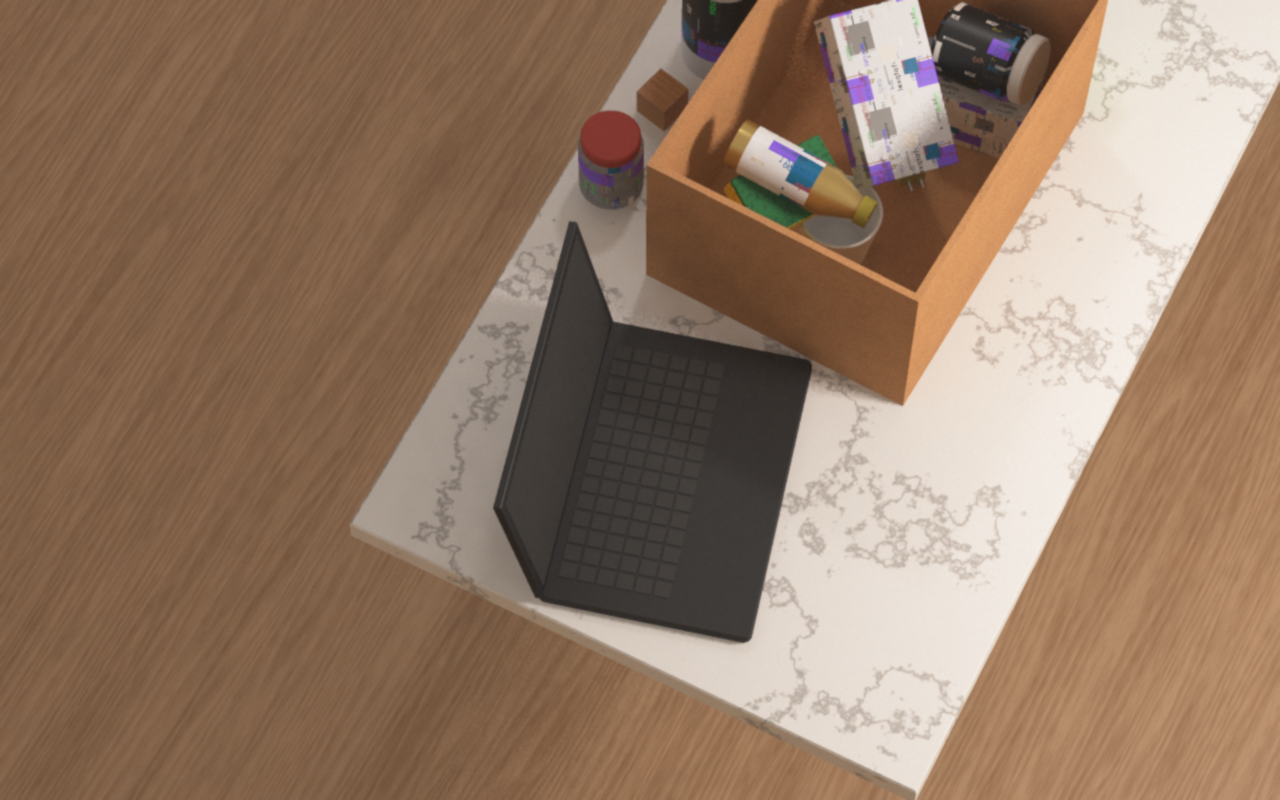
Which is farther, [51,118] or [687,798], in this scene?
[51,118]

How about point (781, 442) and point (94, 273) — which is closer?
point (781, 442)

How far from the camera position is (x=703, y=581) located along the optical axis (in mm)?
3455

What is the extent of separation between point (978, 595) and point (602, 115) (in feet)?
2.040

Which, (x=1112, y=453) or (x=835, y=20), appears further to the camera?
(x=1112, y=453)

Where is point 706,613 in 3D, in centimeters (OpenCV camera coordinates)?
(6.5, 20.8, 344.0)

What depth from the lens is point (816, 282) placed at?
3.439 meters

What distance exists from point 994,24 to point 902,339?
35.9 cm

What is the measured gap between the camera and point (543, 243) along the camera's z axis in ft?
11.945

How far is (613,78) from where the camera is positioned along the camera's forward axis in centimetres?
446.2

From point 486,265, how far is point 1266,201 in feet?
3.185

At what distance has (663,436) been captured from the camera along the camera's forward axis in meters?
3.526

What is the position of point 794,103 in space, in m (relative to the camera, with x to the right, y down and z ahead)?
(0.163, -0.312, 3.714)

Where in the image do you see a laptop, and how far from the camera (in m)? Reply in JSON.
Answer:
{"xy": [647, 464], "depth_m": 3.512}

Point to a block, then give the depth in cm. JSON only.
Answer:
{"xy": [662, 99], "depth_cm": 367.5}

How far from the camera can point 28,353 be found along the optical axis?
4283 mm

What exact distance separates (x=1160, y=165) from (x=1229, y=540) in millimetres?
657

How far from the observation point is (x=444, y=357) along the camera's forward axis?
428.2 cm

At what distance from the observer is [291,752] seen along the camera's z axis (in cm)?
405.0
